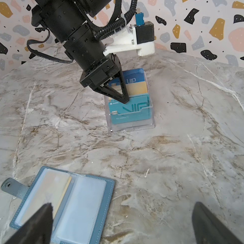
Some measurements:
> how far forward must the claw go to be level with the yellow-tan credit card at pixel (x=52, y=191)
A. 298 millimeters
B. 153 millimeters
B. 153 millimeters
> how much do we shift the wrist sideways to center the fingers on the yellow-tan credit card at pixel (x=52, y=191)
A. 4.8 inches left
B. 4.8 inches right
A. 4.8 inches left
